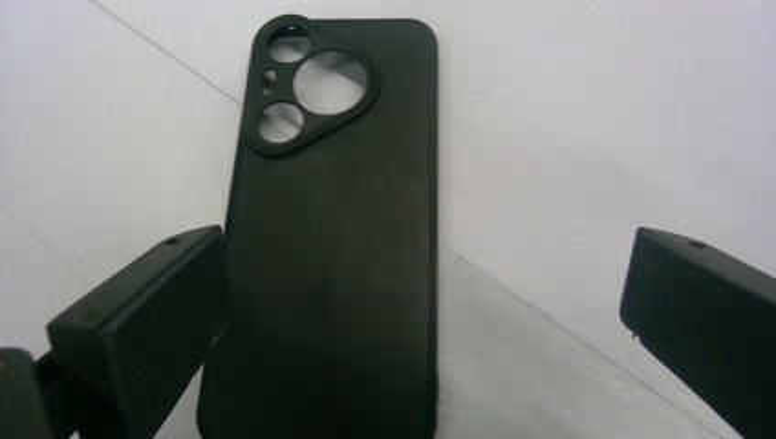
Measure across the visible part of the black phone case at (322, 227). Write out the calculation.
Actual span: about 7.6 cm
Opposite edges: (227, 227), (436, 227)
Apparent span = 436 - 227 = 209 px
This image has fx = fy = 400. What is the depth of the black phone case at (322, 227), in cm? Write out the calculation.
Distance from the camera = focal length * actual span / apparent span = 400 * 7.6 / 209 = 14.5 cm
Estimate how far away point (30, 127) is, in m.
0.174
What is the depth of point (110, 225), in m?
0.159
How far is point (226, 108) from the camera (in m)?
0.171
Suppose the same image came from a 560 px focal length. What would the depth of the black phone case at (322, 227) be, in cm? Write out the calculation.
Distance from the camera = focal length * actual span / apparent span = 560 * 7.6 / 209 = 20.4 cm
